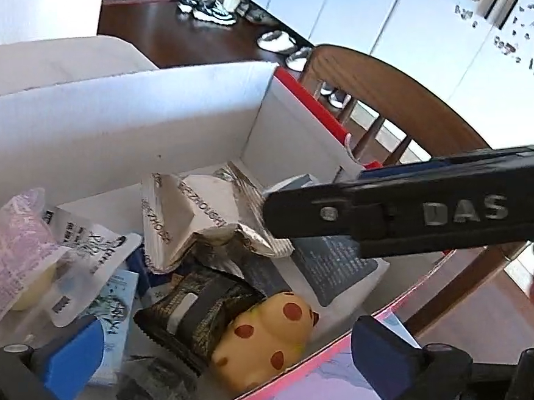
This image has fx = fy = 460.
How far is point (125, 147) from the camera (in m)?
0.322
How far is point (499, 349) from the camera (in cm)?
137.7
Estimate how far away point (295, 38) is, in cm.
226.6
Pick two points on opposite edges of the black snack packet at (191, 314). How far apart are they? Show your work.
True span ≈ 6.0 cm
Opposite edges: (164, 348), (226, 273)
Span in the image = √((226 − 164)² + (348 − 273)²) = 97 px
